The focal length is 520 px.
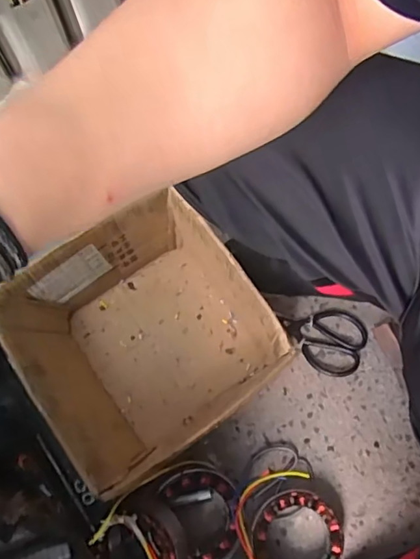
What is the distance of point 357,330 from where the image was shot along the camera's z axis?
0.78 metres

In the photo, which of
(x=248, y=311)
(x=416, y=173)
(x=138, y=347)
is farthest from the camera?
(x=138, y=347)

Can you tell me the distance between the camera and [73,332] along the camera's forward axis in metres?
0.78

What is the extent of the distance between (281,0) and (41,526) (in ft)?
2.15

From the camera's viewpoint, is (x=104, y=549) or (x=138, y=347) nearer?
(x=104, y=549)

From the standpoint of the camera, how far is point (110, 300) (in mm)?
800

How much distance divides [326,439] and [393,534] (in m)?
0.15

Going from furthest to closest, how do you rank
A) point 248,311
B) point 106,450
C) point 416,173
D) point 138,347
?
1. point 138,347
2. point 248,311
3. point 106,450
4. point 416,173

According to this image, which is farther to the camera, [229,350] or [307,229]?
[229,350]

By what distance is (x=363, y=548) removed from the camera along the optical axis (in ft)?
2.21

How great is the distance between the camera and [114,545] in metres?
0.65

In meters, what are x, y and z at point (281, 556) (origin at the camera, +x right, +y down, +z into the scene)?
(0.095, 0.365, 0.676)

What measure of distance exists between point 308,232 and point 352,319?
428 mm

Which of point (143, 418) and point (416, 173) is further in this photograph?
point (143, 418)

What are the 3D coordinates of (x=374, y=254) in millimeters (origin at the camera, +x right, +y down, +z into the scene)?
(130, -19, 400)

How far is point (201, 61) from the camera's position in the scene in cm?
25.7

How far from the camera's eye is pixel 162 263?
32.24 inches

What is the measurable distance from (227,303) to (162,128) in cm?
55.9

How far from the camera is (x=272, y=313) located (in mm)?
643

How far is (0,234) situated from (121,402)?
575 mm

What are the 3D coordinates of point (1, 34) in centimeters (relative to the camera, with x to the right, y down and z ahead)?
(-34.2, -40.7, 90.6)

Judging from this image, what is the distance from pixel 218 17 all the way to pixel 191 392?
0.57 meters

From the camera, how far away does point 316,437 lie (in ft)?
2.40
